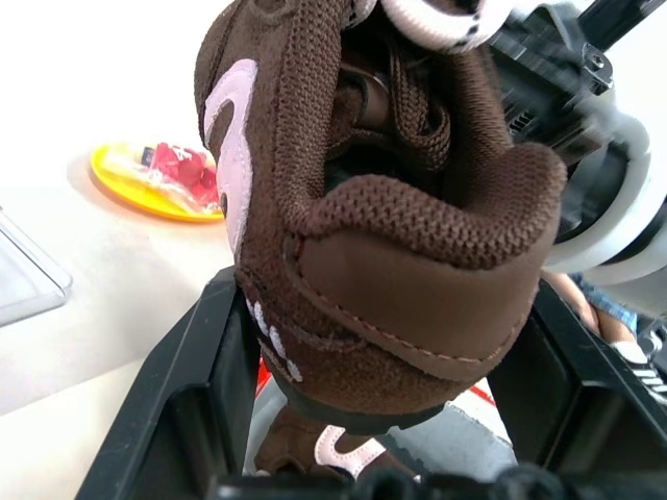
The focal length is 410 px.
**Give me the range from the camera to the yellow plate seen at (155, 186). (in centimeters) Digits only.**
46.8

**What's the z-distance of point (504, 60) from the camera in centimeters? Digits only.**
9.7

**How much distance separates the camera from point (448, 146) in centimeters? Digits only.**
7.5

**What distance separates point (493, 16) from the yellow plate seen at (155, 186) in centimeters? Digits only.**
46.4

